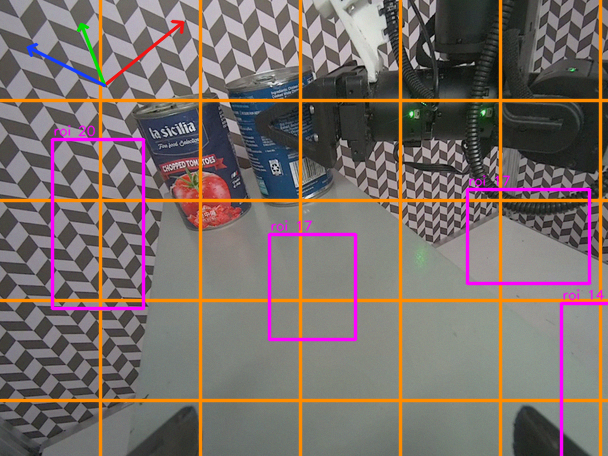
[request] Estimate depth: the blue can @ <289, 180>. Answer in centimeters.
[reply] 32.6 cm.
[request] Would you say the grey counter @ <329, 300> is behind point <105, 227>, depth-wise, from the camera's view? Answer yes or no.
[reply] No.
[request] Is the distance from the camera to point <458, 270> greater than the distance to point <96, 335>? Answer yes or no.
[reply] No.
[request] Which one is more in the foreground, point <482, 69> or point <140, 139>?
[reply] Point <482, 69>.
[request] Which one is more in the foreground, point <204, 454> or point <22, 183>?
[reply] Point <204, 454>.
